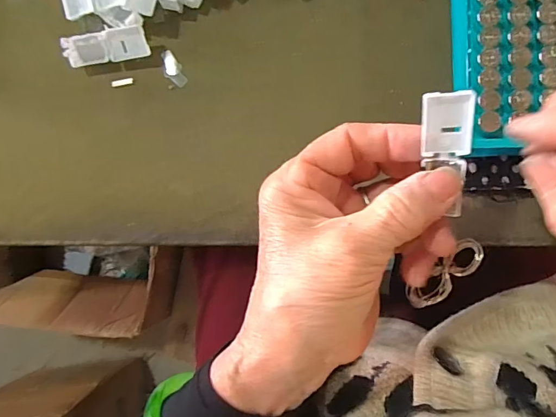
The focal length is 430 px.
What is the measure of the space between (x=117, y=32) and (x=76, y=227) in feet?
0.435

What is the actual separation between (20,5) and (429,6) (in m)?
0.279

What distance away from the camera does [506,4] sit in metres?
0.225

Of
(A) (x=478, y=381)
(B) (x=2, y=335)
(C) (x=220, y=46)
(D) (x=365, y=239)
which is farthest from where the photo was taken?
(B) (x=2, y=335)

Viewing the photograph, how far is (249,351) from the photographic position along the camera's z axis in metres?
0.192

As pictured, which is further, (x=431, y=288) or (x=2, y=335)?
(x=2, y=335)

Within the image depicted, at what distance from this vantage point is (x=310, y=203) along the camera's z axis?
186 millimetres

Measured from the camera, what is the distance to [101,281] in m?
0.848

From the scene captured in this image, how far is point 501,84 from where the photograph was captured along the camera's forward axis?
22.4cm

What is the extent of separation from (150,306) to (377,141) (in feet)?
2.015

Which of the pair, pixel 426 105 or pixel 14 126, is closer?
pixel 426 105

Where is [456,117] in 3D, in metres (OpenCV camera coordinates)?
(0.073, -0.037, 0.172)

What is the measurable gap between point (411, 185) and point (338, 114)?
0.118 meters

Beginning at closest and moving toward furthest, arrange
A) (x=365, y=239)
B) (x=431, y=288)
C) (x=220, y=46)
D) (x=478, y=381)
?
(x=365, y=239) → (x=431, y=288) → (x=478, y=381) → (x=220, y=46)

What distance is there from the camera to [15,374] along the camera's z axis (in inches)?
43.73

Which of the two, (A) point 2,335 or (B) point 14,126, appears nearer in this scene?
(B) point 14,126

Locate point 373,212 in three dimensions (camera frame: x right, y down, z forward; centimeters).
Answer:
(4.0, 0.2, 17.6)

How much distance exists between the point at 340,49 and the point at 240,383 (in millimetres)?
209

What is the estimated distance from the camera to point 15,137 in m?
0.310

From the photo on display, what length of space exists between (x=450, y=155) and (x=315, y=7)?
15.6 centimetres

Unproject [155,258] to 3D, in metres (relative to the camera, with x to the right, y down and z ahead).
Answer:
(-0.198, 0.082, 0.704)

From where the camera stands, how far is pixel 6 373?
1.111m

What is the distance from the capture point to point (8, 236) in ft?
1.015
